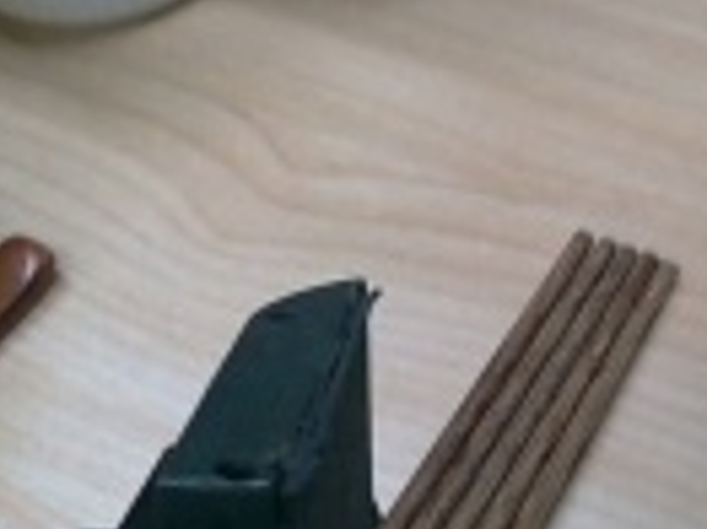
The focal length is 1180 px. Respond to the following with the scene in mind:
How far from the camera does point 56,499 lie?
247 millimetres

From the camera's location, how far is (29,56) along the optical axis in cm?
33.9

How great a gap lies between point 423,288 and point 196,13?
12.2cm

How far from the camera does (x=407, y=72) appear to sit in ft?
1.01

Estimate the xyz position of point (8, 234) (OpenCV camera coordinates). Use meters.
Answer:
(-0.079, -0.007, 0.286)

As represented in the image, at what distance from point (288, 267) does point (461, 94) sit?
0.07 m

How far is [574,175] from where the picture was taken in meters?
0.28

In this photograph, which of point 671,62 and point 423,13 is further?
point 423,13

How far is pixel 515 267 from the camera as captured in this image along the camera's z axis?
0.857 ft

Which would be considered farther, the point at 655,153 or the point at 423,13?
the point at 423,13

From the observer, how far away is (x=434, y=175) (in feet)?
0.93

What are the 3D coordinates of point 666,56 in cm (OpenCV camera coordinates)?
(8.0, -5.3, 29.4)

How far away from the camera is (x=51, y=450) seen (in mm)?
254

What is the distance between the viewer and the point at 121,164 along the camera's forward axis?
1.002 feet

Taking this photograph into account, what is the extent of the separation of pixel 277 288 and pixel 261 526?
0.20 meters

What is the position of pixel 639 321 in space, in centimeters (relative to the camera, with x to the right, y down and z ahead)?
(6.0, 1.2, 24.0)

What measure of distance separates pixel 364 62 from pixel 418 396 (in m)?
0.11

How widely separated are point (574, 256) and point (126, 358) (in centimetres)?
10.1

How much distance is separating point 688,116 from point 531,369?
0.08 m

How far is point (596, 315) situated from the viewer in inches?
9.60
